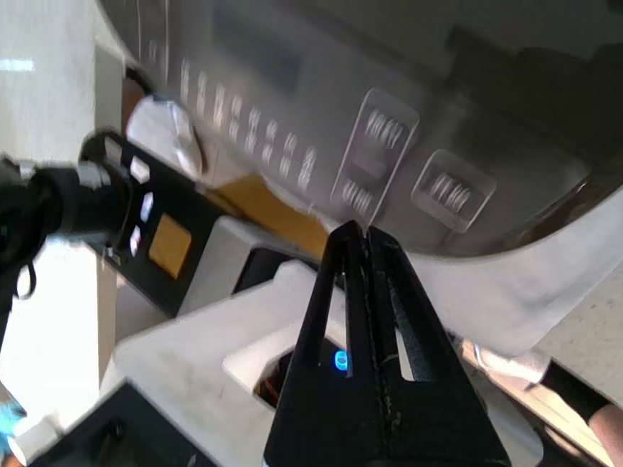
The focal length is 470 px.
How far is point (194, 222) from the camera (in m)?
0.524
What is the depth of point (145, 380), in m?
0.247
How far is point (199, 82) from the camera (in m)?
0.188
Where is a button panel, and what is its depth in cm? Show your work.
Pixel: (376, 155)
Endpoints: (348, 145), (397, 167)
Size in pixels = √((397 − 348)² + (167 − 145)²) = 54 px
Real size ≈ 1.9 cm
Distance from the camera = focal length × real size / size in pixels = 470 × 1.9 / 54 = 16.5 cm
